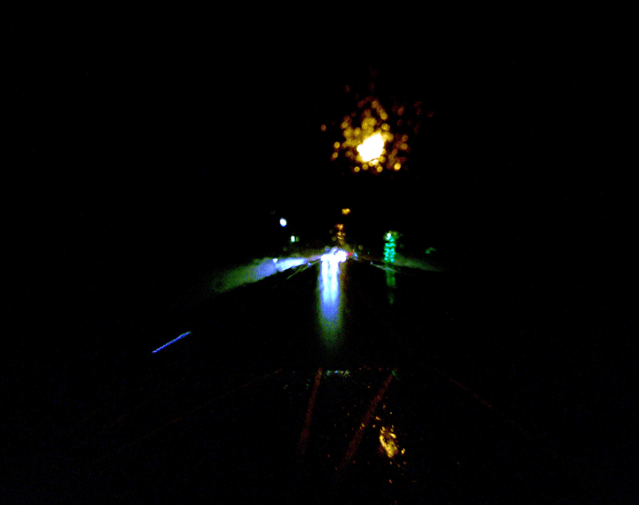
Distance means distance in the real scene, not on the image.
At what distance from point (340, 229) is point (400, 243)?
13.0 metres

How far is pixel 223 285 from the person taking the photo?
26.8 feet

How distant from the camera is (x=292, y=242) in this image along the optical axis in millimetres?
23642

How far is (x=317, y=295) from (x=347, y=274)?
724cm

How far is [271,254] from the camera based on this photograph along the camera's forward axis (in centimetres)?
1565

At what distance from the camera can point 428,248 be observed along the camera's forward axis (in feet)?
48.1

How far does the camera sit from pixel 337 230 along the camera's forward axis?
37.2 metres

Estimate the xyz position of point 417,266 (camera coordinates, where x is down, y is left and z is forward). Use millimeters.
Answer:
(855, -6955, 16060)

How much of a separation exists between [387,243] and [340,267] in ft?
21.4

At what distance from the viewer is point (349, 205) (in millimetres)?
16291

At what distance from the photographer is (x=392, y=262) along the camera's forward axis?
2302 centimetres

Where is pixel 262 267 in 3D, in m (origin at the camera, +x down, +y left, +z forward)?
(0.71, 3.43, 13.22)

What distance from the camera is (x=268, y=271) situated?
14130 mm

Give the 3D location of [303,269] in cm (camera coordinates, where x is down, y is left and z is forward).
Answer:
(141, 166, 2147)

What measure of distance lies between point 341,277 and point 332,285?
3441 mm

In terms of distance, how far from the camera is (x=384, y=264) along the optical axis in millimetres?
22505
